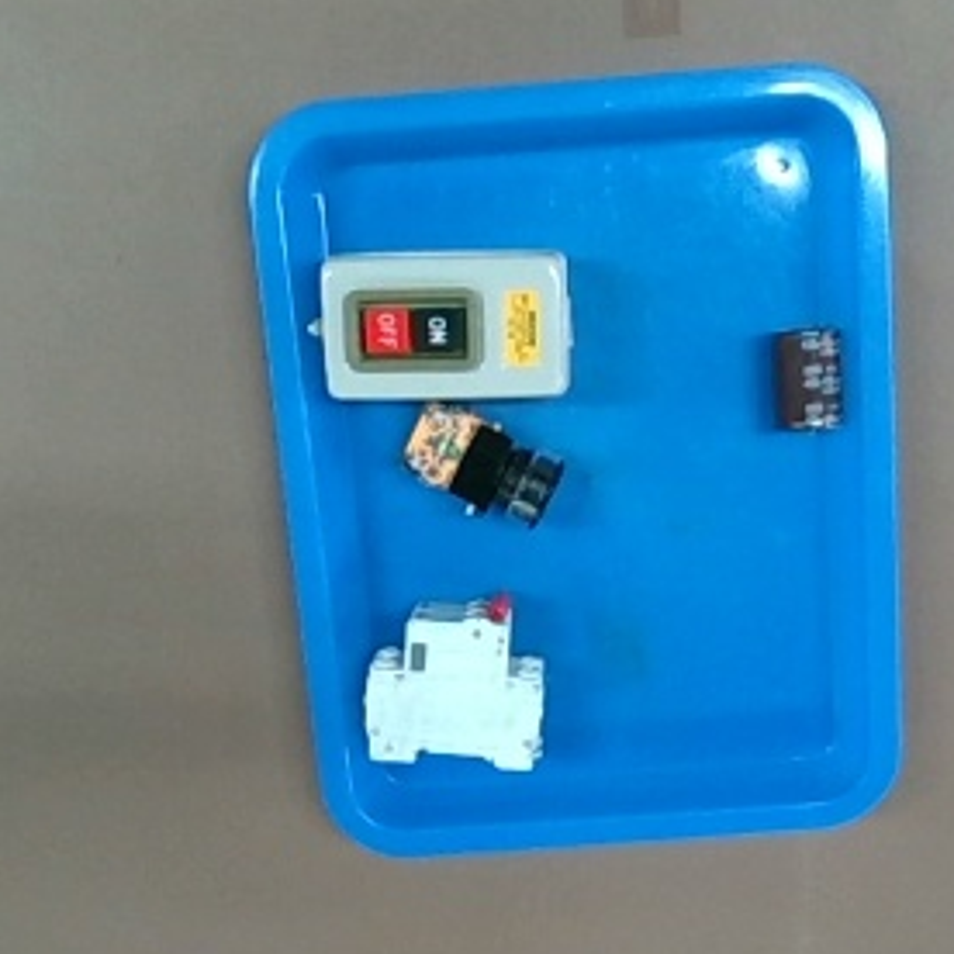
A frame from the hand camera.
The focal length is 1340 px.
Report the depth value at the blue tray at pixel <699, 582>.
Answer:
about 62.0 centimetres
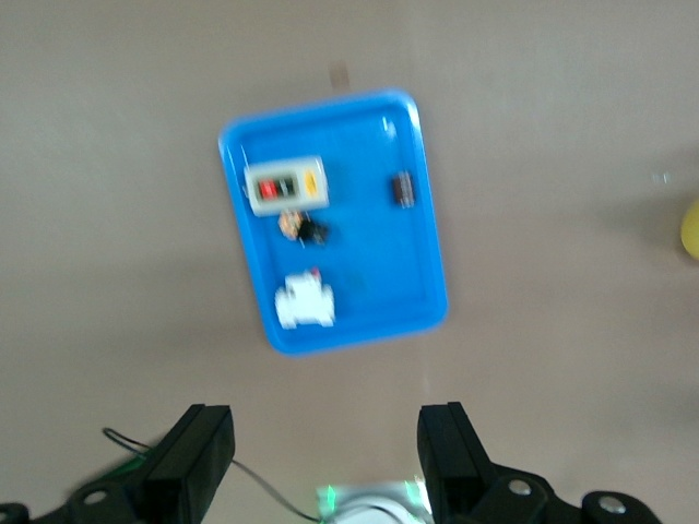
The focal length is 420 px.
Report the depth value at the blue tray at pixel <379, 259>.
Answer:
about 61.9 centimetres
